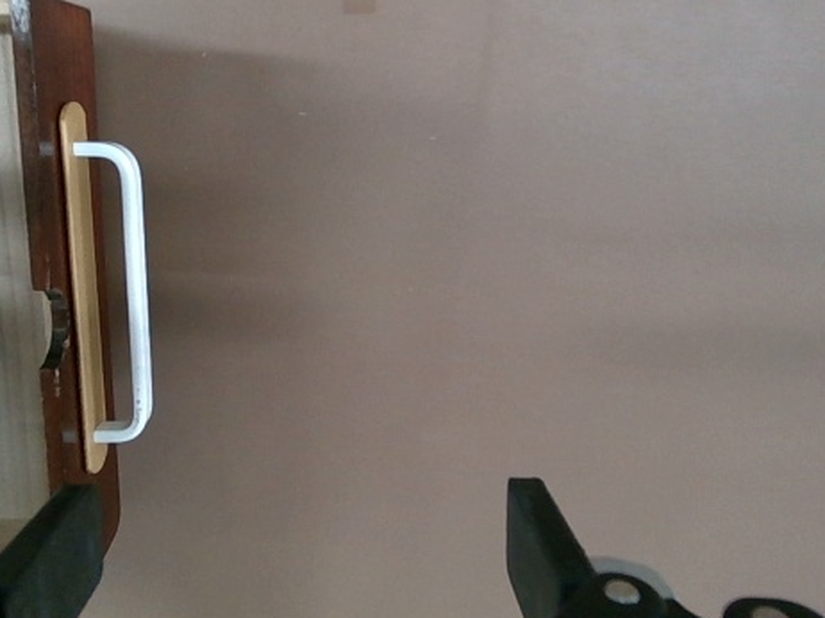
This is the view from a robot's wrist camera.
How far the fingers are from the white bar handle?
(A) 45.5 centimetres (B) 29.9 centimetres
(B)

